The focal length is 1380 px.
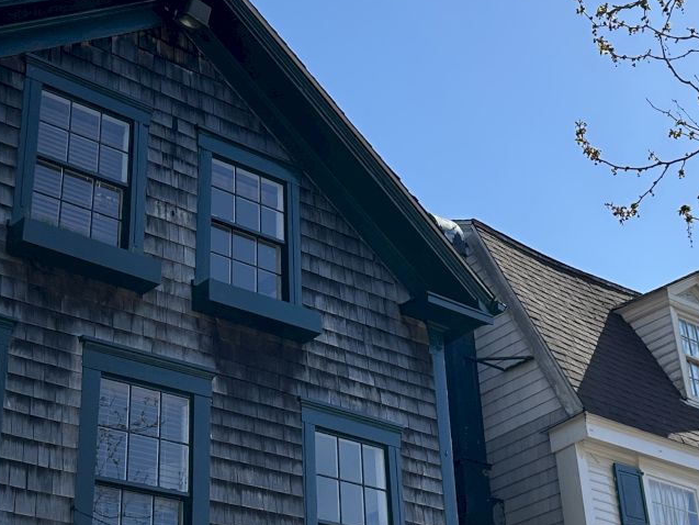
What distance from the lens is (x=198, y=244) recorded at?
1288 cm

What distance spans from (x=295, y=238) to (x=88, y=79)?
2.56 metres

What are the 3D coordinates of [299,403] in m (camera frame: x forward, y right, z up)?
(12.99, -0.46, -1.30)

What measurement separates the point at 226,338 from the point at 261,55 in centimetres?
310

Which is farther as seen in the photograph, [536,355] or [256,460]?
[536,355]

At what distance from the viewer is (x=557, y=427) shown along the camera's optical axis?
16.0 meters

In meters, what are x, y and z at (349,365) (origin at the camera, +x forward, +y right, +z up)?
(13.70, 0.00, -1.00)

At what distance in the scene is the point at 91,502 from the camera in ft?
35.9

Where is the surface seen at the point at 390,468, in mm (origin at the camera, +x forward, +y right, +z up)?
(13516, 398, -1984)

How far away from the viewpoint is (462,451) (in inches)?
673

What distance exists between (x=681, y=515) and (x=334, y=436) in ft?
18.0

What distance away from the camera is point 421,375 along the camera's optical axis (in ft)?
47.1

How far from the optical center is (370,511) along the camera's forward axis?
43.3ft

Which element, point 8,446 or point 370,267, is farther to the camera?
point 370,267

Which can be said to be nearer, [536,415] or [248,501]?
[248,501]

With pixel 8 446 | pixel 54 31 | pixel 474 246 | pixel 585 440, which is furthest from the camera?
pixel 474 246

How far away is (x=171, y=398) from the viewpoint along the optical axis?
12.0 metres

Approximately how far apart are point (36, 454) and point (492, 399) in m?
7.75

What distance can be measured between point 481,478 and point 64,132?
7.11 m

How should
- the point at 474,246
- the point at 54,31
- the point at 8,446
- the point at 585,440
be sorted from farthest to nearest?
the point at 474,246 → the point at 585,440 → the point at 54,31 → the point at 8,446

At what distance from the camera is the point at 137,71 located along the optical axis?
43.4ft

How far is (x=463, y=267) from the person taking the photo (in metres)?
14.7

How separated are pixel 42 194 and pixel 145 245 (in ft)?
3.35
